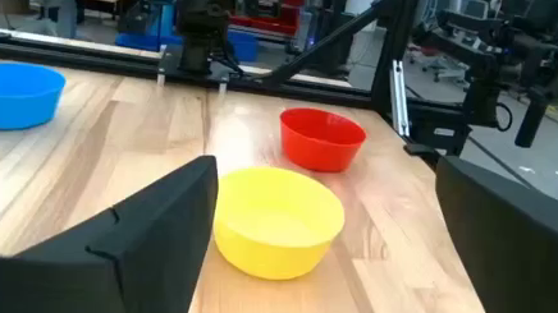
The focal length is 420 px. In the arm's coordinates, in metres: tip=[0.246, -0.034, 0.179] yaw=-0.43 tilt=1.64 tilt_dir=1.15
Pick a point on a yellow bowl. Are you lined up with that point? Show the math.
Yellow bowl: pixel (278, 220)
Spot straight below the gripper: below the picture
Offset right in the picture: about 0.013 m
Offset up in the picture: about 0.266 m
Picture right, in the arm's axes = (cos(yaw), sin(yaw)) = (cos(-0.43), sin(-0.43)) = (0.909, -0.417)
Picture up, in the arm's axes = (-sin(yaw), cos(yaw)) = (0.417, 0.909)
Move = offset right * picture right + offset up * picture up = 0.013 * (0.909, -0.417) + 0.266 * (0.417, 0.909) = (0.123, 0.236) m
Target = tip + move = (0.246, -0.034) + (0.123, 0.236) = (0.369, 0.202) m
Length of the move = sqrt(0.123^2 + 0.236^2) = 0.266 m
Lined up (within 0.02 m)? 0.266 >= 0.02, so no
